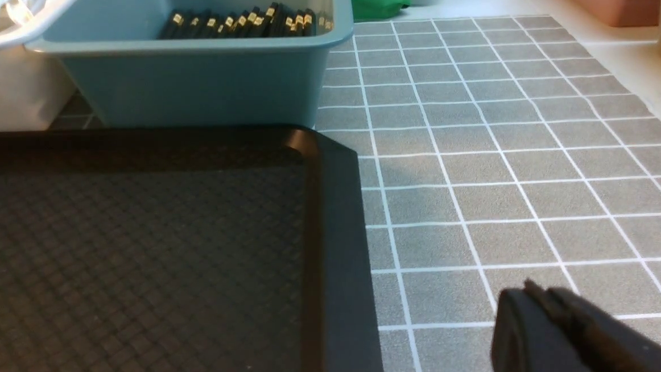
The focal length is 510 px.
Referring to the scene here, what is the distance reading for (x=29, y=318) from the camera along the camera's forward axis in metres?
0.290

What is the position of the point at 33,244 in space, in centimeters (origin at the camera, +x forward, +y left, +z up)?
(33.7, 18.9, -3.8)

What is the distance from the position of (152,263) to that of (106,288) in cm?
2.9

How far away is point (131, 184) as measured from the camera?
383 mm

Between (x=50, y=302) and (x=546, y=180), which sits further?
(x=546, y=180)

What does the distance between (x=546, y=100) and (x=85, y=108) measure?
0.419m

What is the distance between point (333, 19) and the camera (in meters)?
0.399

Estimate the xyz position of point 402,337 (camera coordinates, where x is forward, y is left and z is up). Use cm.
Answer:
(28.5, -4.0, -8.4)

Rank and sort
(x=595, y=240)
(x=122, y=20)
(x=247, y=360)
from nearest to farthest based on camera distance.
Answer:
(x=247, y=360), (x=595, y=240), (x=122, y=20)

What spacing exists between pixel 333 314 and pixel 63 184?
24.6 cm

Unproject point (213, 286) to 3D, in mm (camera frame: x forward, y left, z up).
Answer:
(304, 69, -59)

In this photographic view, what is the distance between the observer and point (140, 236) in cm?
33.9

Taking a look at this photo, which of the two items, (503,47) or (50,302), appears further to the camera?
(503,47)

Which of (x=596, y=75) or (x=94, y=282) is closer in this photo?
(x=94, y=282)

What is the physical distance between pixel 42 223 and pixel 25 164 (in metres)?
0.081

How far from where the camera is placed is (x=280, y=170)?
390mm

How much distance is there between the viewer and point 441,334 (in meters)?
0.285

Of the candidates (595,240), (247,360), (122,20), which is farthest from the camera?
(122,20)

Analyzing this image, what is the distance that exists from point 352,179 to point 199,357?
140mm

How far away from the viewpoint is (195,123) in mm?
426

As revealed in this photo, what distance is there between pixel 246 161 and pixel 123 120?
0.107 meters

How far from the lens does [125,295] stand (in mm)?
300

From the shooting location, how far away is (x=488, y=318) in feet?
0.959
